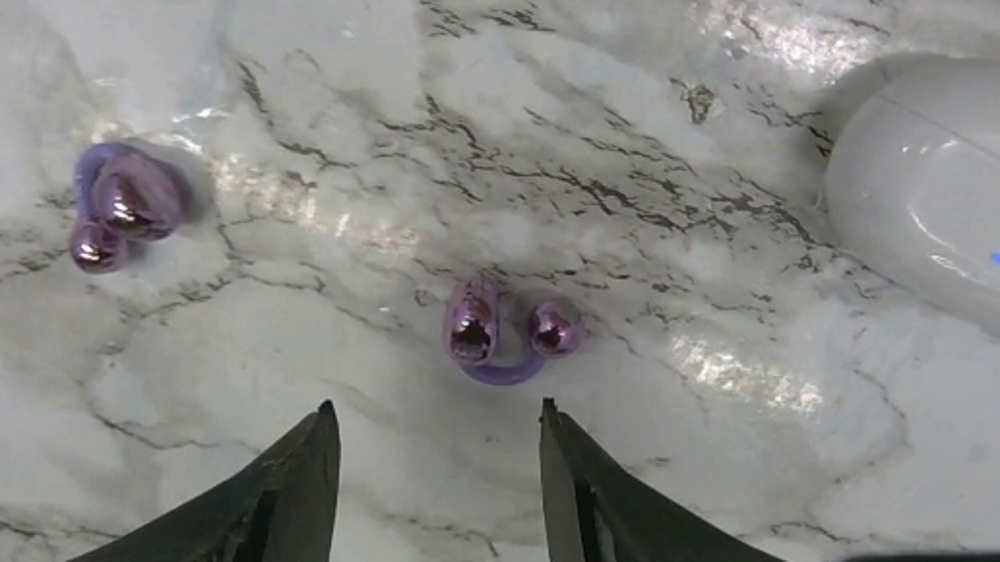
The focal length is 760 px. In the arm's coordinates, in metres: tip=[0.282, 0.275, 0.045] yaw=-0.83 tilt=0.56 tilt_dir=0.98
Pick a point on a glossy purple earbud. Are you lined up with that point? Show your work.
Glossy purple earbud: at (128, 200)
Going straight down, the gripper lands at: (460, 374)
Gap right in the image ≈ -0.066 m
Gap up in the image ≈ 0.043 m
Image right, in the arm's axes = (cos(yaw), sin(yaw)) = (cos(-0.83), sin(-0.83)) = (0.675, -0.738)
Image up, in the arm's axes = (-sin(yaw), cos(yaw)) = (0.738, 0.675)
Move = gap right * image right + gap up * image up = -0.066 * (0.675, -0.738) + 0.043 * (0.738, 0.675) = (-0.013, 0.078) m
Goal = tip + move = (0.282, 0.275) + (-0.013, 0.078) = (0.269, 0.353) m
Distance to move = sqrt((-0.013)^2 + 0.078^2) = 0.079 m
Lined up (within 0.02 m)? 0.079 >= 0.02, so no
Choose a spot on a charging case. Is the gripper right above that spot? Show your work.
Charging case: at (956, 169)
Going straight down, the gripper lands at: (460, 374)
Gap right in the image ≈ 0.088 m
Gap up in the image ≈ 0.051 m
Image right, in the arm's axes = (cos(yaw), sin(yaw)) = (cos(-0.83), sin(-0.83)) = (0.675, -0.738)
Image up, in the arm's axes = (-sin(yaw), cos(yaw)) = (0.738, 0.675)
Move = gap right * image right + gap up * image up = 0.088 * (0.675, -0.738) + 0.051 * (0.738, 0.675) = (0.097, -0.031) m
Goal = tip + move = (0.282, 0.275) + (0.097, -0.031) = (0.379, 0.244) m
Distance to move = sqrt(0.097^2 + (-0.031)^2) = 0.102 m
Lined up (within 0.02 m)? 0.102 >= 0.02, so no
